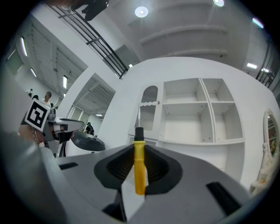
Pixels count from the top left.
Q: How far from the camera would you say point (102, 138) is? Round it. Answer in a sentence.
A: I'd say 1.2 metres.
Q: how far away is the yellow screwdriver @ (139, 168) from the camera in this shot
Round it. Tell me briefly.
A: About 0.1 metres from the camera.
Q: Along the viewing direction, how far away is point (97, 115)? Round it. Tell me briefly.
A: Roughly 4.9 metres from the viewpoint.
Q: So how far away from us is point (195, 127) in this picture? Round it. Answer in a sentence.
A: It's about 0.6 metres away.
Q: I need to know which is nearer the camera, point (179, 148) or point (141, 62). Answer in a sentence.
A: Point (179, 148) is the nearer one.
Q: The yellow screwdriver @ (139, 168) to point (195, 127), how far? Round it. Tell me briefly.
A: approx 0.7 metres
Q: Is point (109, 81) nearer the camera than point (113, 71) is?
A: yes
